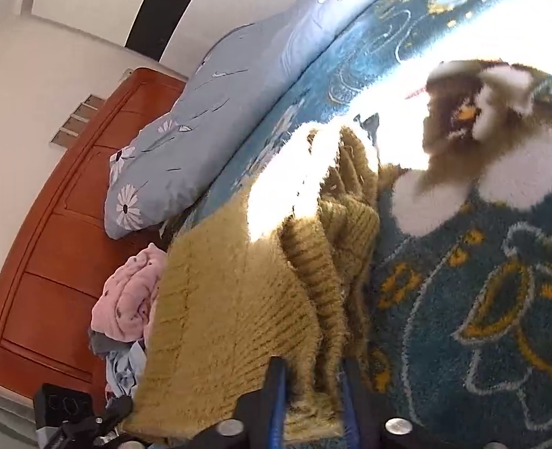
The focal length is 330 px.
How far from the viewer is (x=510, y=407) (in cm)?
7.3

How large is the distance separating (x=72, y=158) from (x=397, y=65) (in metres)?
1.45

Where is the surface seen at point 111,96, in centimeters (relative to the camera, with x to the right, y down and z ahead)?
(-90.7, -73.7, 152.6)

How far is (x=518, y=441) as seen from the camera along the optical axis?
6.4 centimetres

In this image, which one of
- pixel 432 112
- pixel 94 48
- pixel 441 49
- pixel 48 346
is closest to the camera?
pixel 432 112

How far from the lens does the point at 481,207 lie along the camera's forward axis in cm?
12.2

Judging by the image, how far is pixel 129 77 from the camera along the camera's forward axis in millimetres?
1644

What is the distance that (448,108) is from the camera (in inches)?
6.79

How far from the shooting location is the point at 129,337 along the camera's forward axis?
576mm

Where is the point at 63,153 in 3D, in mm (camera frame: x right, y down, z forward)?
(-1080, -408, 1364)

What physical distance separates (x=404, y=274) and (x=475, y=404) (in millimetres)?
74

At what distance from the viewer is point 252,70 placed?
0.82 m

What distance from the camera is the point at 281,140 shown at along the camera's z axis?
1.544ft

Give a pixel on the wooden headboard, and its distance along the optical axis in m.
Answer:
(64, 247), 1.055 m

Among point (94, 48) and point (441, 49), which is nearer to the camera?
point (441, 49)

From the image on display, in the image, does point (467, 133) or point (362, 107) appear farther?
point (362, 107)

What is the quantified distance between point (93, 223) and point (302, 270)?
125.2 centimetres

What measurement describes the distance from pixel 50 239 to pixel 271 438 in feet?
4.32
